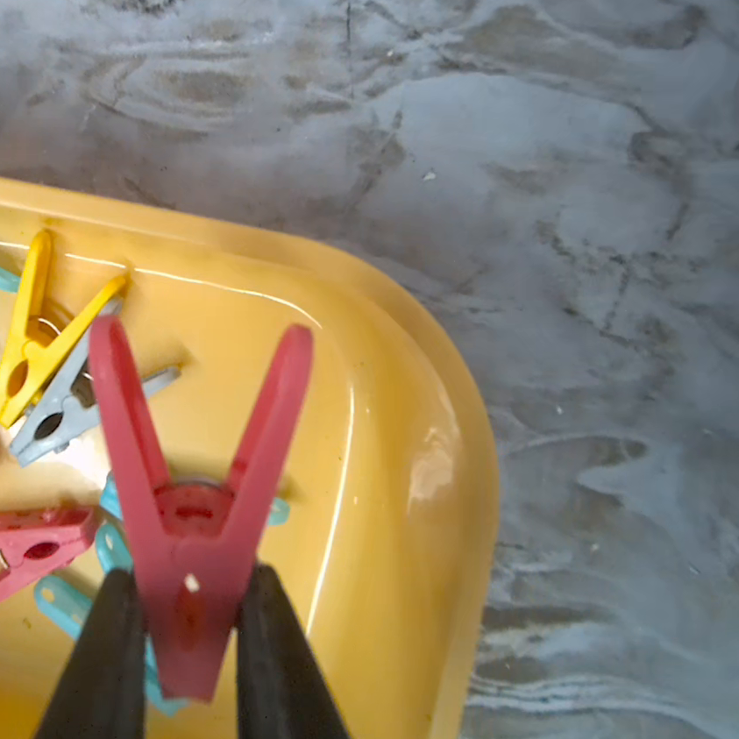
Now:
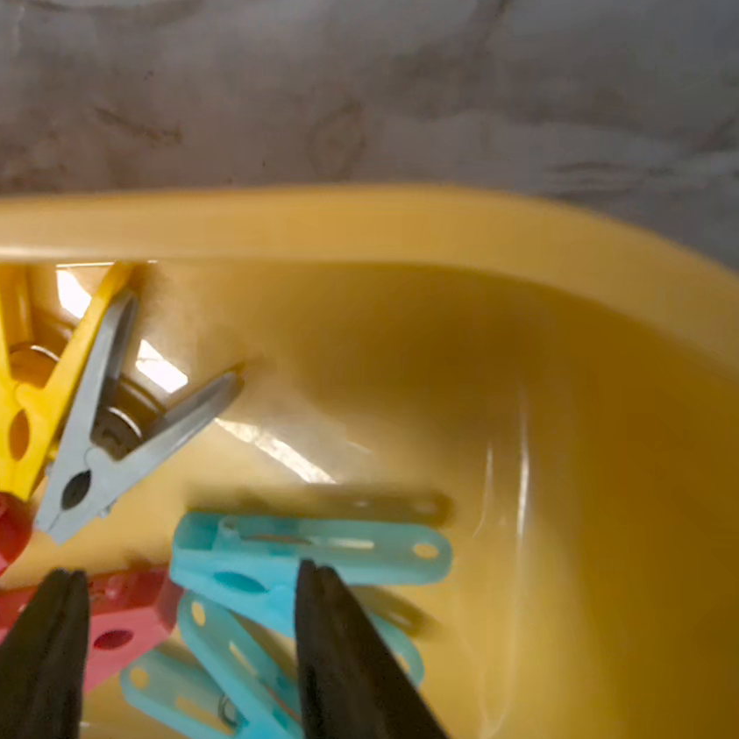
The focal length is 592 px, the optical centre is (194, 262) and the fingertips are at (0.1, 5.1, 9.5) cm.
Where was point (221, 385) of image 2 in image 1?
[164, 375]
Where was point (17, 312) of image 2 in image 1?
[36, 295]
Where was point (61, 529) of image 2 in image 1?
[29, 454]
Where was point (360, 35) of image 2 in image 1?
[292, 182]
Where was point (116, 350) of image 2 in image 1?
[101, 334]
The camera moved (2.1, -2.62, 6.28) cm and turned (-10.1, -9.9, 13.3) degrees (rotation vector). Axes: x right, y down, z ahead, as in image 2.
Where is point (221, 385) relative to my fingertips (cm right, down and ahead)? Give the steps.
In image 1: (164, 375)
Lens distortion: small
Corrected for the turn = (164, 375) rotated by (10.1, 9.9, -13.3) degrees = (280, 262)
Disparity in y = 262 - 385 = -123 px
Pixels from centre = 262 - 262 = 0 px
Depth = (focal length * move down - pixels from centre * move ahead) / disparity = (592 * (-2.62) - 0 * 6.28) / (-123) = (-1551.04 - 0) / (-123) = -1551.04 / (-123) = 12.6 cm
Right of the camera ~ 0.6 cm
Down from the camera ~ 2.4 cm
Offset = (right, down, depth) - fingertips = (0.6, 2.4, 12.6) - (0.1, 5.1, 9.5) = (0.5, -2.7, 3.1) cm
Between the fingers? no
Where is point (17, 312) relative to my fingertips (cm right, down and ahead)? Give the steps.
In image 1: (36, 295)
Lens distortion: small
Corrected for the turn = (36, 295) rotated by (10.1, 9.9, -13.3) degrees = (140, 214)
Disparity in x = 140 - 17 = 123 px
Pixels from centre = 140 - 194 = -54 px
Depth = (focal length * move right - pixels from centre * move ahead) / disparity = (592 * 2.1 - (-54) * 6.28) / 123 = (1243.2 - (-339.12)) / 123 = 1582.32 / 123 = 12.9 cm
Right of the camera = (x - centre x) * depth / focal length = (17 - 194) * 12.9 / 592 = -3.9 cm
Down from the camera = (y - centre y) * depth / focal length = (312 - 262) * 12.9 / 592 = 1.1 cm
Offset = (right, down, depth) - fingertips = (-3.9, 1.1, 12.9) - (0.1, 5.1, 9.5) = (-4.0, -4.0, 3.4) cm
Between the fingers? no
